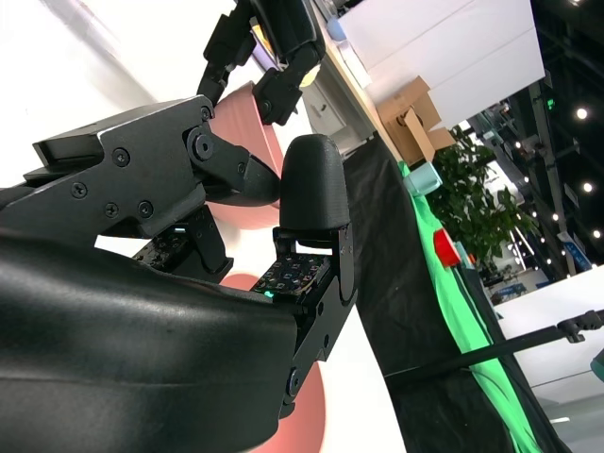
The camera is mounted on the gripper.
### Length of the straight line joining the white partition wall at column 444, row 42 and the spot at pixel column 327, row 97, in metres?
0.724 m

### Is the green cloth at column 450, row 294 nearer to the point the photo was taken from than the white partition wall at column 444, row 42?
yes

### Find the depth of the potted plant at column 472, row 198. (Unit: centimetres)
335.7 cm

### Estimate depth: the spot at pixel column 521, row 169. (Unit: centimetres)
407.8 cm

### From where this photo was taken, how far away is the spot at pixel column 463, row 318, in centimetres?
85.3 cm

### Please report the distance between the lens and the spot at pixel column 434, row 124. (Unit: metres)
2.198 m

